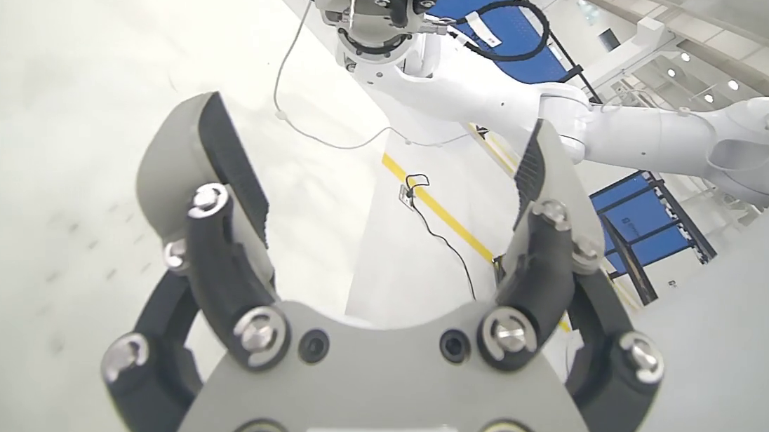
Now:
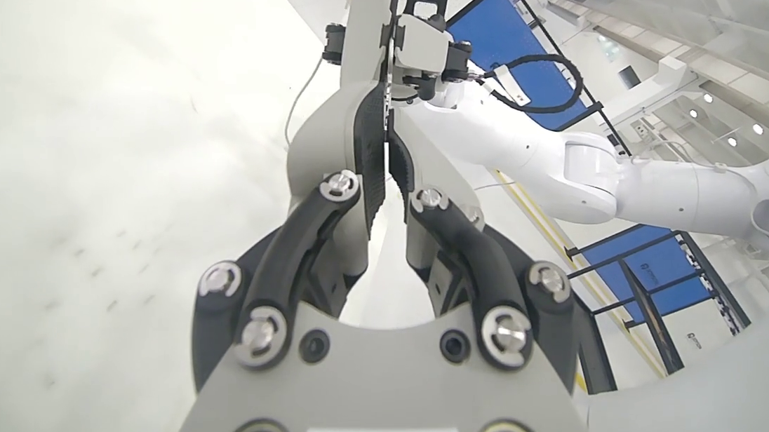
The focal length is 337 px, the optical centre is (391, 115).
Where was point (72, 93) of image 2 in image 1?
[49, 76]
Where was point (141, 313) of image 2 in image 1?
[139, 280]
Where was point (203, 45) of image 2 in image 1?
[177, 23]
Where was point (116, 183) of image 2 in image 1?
[103, 161]
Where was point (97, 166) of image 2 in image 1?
[82, 146]
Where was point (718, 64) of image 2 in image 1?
[695, 23]
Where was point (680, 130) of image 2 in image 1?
[659, 89]
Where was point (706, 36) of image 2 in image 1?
out of view
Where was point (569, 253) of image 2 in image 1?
hidden
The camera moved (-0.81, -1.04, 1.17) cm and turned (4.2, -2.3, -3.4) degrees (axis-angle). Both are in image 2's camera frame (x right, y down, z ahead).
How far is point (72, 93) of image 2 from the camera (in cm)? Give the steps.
Match in image 1: (49, 76)
Lens distortion: too large to triangulate
Estimated depth ≈ 26.0 cm
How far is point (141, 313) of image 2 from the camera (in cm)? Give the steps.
Match in image 1: (139, 280)
Lens distortion: too large to triangulate
Estimated depth ≈ 22.5 cm
